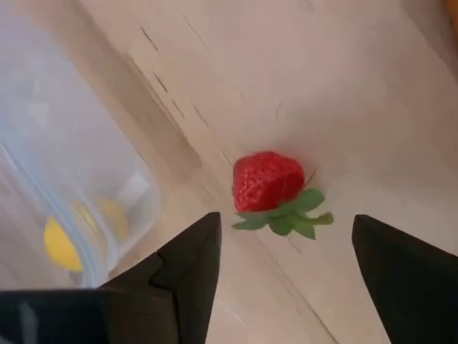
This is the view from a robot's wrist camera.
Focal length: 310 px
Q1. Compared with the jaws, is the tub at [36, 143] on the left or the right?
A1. left

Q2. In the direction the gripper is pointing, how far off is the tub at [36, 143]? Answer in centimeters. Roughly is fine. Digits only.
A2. 12

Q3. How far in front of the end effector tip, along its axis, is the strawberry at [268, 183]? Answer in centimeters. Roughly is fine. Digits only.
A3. 2

